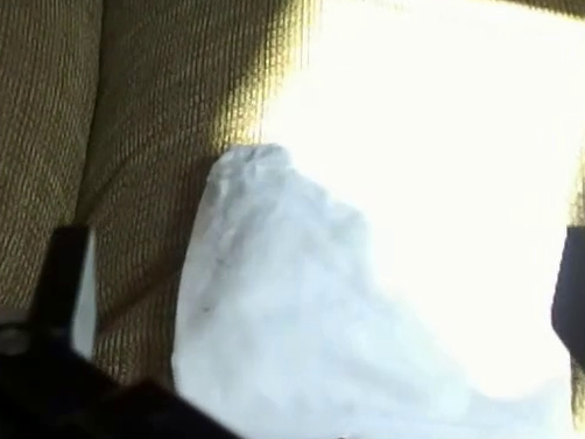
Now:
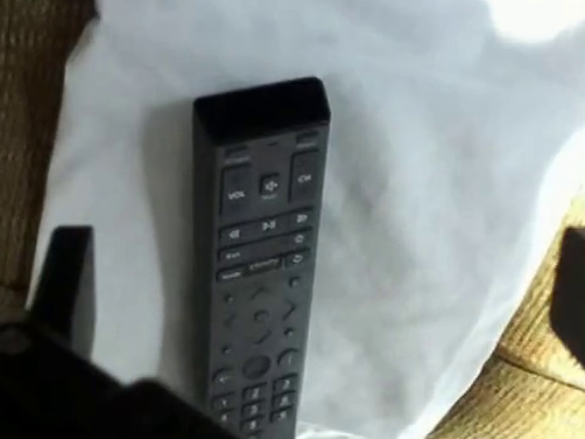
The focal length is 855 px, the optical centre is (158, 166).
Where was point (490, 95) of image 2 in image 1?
[472, 431]
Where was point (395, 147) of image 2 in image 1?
out of view
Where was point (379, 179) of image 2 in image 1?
out of view
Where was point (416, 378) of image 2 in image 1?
out of view
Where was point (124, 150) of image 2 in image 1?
out of view
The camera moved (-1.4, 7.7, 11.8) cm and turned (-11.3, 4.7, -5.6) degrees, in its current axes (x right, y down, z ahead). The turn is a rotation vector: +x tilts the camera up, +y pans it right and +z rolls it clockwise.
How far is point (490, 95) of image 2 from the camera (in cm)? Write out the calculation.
In image 1: (472, 431)
Lens distortion: small
Without the rotation = (472, 431) rotated by (11.3, -4.7, 5.6) degrees = (366, 274)
Shift in y = 274 - 95 = 179 px
Pixels from centre = 274 - 166 = 108 px
Depth = (focal length × move down - pixels from centre × move ahead) / shift = (855 × 7.7 - 108 × 11.8) / 179 = (6583.5 - 1274.4) / 179 = 5309.1 / 179 = 29.7 cm
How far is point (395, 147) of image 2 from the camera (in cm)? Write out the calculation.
In image 1: out of view, so can't triangulate
Depth ≈ 29.7 cm
